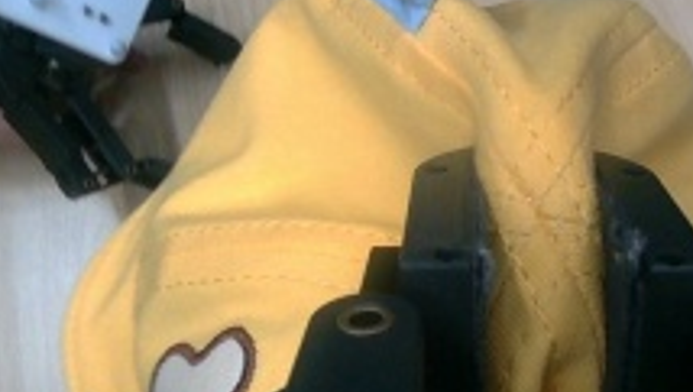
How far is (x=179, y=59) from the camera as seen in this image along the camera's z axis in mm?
449

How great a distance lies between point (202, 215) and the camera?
0.133 metres

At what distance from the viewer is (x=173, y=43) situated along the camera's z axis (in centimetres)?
45.2

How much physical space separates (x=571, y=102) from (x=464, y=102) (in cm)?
2.1

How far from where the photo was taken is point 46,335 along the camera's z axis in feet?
1.305

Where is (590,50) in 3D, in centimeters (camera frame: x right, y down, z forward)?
(4.5, -2.7, 12.5)

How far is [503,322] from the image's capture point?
0.091m

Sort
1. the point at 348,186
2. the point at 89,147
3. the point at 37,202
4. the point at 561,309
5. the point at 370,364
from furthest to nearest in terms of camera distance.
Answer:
the point at 37,202 > the point at 89,147 > the point at 348,186 > the point at 561,309 > the point at 370,364

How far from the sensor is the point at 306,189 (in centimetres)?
12.6

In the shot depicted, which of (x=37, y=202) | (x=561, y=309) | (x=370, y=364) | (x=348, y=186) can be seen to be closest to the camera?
(x=370, y=364)

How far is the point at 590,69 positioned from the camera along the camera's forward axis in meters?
0.121

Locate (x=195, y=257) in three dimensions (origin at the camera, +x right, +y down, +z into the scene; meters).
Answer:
(-0.025, 0.011, 0.128)

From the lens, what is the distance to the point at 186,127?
0.434 metres

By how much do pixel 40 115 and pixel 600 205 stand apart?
0.315m

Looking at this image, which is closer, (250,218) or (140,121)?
(250,218)

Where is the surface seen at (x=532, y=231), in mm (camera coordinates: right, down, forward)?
(25, 5, 92)

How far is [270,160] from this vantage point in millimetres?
132

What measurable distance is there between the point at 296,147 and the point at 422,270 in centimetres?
5.8

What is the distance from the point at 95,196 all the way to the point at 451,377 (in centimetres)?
37.2

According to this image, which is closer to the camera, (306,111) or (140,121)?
(306,111)

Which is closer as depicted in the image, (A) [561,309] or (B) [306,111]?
(A) [561,309]

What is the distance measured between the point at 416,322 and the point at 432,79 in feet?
0.212
